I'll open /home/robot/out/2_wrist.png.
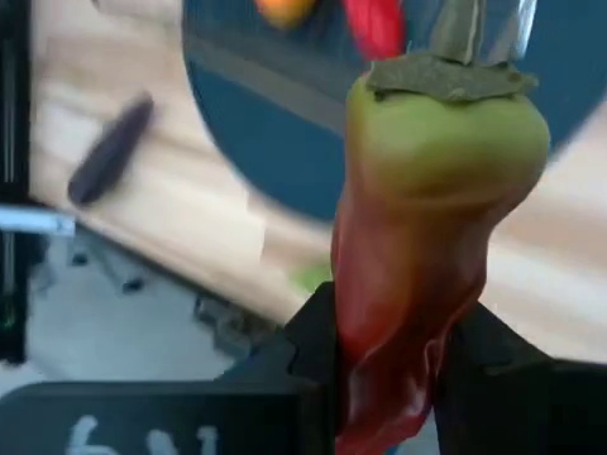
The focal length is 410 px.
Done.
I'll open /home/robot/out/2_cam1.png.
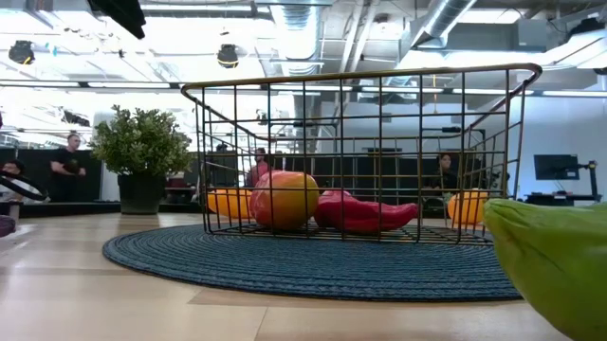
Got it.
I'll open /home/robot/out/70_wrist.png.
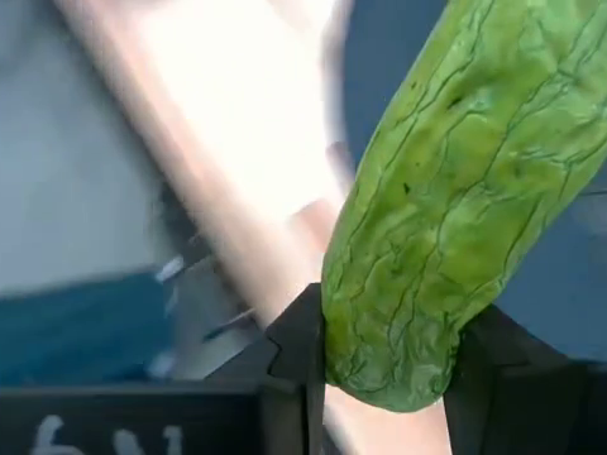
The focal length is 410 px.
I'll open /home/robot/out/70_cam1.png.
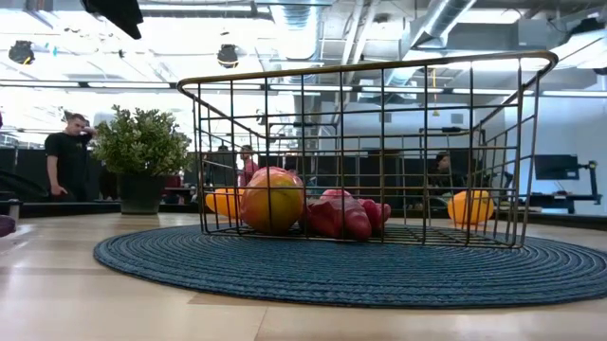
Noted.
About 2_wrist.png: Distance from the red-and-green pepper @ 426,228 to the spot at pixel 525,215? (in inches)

10.1 inches

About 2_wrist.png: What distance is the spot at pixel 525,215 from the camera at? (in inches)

11.1 inches

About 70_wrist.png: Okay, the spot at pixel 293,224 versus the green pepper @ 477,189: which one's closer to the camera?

the green pepper @ 477,189

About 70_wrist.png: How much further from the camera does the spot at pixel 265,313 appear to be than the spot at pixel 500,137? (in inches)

9.5 inches

